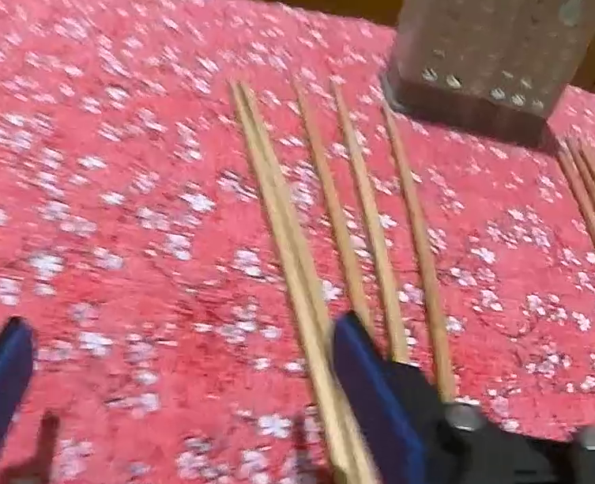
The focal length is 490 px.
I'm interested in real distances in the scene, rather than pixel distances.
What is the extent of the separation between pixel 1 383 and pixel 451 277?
193 mm

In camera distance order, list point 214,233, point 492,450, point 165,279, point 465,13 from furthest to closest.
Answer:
point 465,13 → point 214,233 → point 165,279 → point 492,450

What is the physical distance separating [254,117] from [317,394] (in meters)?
0.16

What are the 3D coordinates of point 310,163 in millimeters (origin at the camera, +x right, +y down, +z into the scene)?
(7, -41, 255)

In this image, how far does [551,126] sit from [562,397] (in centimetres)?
25.6

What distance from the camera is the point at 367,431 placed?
99mm

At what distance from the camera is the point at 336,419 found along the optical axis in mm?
162

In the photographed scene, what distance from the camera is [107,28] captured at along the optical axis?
309 mm

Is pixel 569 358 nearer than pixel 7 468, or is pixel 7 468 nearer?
pixel 7 468

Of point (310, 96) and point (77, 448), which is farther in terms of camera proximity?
point (310, 96)

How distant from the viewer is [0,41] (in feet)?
0.90

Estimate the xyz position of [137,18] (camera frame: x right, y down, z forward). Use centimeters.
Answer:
(-11.6, -17.0, 32.7)

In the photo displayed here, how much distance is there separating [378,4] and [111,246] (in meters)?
1.39

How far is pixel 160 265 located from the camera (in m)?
0.19

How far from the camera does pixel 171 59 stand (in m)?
0.30

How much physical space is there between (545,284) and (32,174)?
0.866ft

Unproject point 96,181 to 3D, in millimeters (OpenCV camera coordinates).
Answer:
(-92, -27, 210)

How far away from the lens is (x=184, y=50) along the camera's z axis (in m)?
0.31

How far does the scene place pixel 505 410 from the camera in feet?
0.59

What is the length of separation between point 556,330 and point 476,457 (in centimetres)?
17.4

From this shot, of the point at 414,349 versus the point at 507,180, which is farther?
the point at 507,180

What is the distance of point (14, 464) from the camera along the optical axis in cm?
12.2

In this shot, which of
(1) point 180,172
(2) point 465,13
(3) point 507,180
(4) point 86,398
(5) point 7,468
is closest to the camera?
(5) point 7,468
